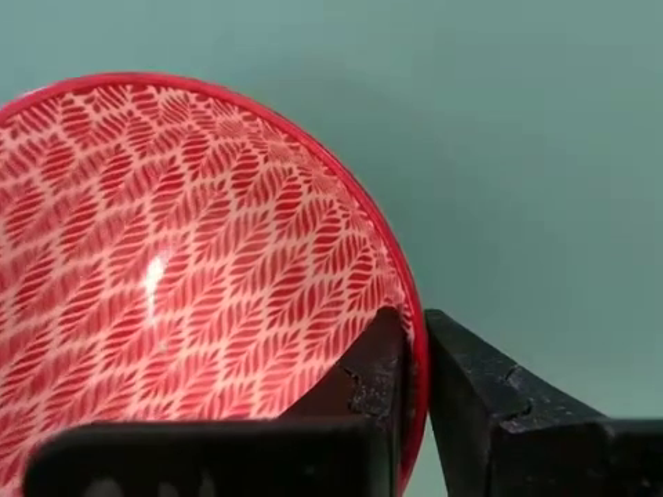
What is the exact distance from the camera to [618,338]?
0.402 feet

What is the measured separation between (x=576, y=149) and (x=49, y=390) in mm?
154

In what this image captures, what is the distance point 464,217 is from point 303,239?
5.2 centimetres

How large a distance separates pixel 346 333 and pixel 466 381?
46mm

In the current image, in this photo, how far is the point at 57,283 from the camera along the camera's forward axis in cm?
12.0

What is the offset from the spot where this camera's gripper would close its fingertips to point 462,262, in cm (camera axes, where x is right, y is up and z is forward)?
(2.0, 1.6, 2.7)

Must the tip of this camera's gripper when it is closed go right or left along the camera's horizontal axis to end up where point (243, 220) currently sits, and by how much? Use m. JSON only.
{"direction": "left", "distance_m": 0.042}

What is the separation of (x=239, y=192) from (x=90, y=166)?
3.5 centimetres

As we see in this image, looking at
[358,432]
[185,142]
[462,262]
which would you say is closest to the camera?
[358,432]

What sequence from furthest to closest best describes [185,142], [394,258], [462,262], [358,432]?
1. [462,262]
2. [185,142]
3. [394,258]
4. [358,432]

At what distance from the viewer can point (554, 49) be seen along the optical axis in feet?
0.390

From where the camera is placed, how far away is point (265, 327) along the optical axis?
0.386ft

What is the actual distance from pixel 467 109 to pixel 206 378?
0.105 meters

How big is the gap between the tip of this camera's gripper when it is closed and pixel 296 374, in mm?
32

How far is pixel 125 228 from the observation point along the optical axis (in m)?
0.120

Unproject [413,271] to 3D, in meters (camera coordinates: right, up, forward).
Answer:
(0.026, -0.007, 0.141)

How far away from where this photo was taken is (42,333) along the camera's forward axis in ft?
0.392

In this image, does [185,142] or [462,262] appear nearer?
[185,142]

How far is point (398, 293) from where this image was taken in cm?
9.4

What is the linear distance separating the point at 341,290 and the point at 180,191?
48mm

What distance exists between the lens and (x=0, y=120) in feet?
0.329

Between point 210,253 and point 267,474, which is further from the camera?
point 210,253

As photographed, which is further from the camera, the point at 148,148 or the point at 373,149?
the point at 373,149

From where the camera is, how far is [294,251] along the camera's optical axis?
11.5 cm

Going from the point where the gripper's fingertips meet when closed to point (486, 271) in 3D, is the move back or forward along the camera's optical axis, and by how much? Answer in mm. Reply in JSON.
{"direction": "forward", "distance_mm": 25}

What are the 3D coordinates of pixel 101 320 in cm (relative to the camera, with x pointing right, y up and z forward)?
(-6.0, -1.9, 12.3)

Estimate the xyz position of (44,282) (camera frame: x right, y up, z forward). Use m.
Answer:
(-0.072, -0.009, 0.119)
